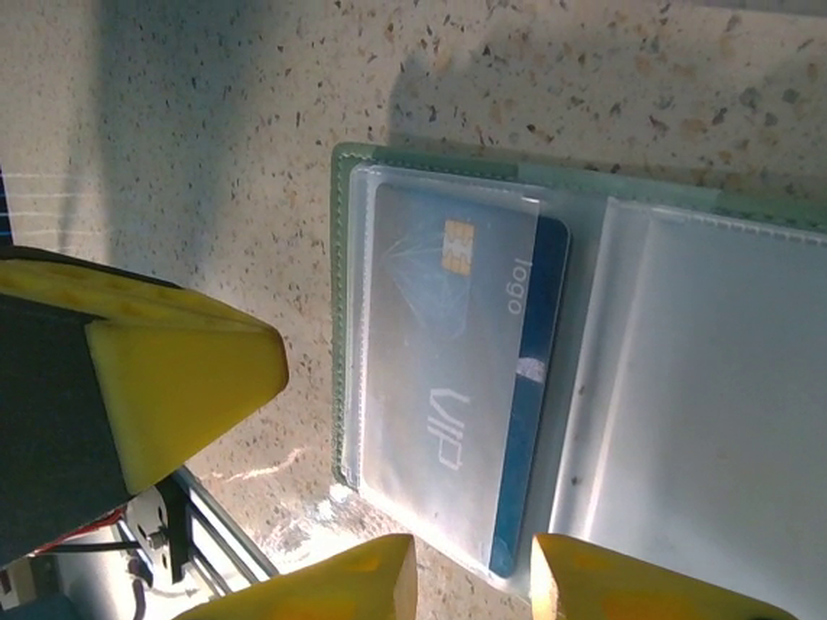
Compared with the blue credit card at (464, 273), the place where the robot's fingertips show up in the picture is lower.
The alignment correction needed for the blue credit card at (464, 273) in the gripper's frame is 0.2 centimetres to the left and 3.3 centimetres up.
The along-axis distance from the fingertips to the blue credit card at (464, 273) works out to 5.1 centimetres.
